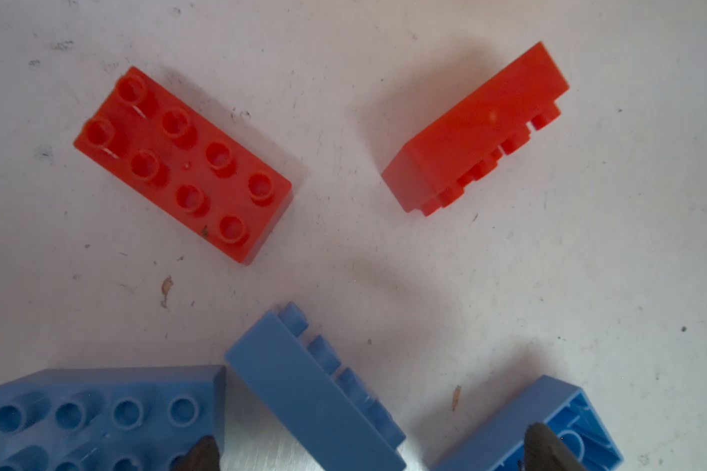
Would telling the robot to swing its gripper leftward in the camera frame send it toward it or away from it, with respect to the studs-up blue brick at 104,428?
toward it

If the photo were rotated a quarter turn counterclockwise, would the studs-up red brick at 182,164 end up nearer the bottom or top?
bottom

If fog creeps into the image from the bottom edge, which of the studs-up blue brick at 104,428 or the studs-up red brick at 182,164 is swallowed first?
the studs-up blue brick

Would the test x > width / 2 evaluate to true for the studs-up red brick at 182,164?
no

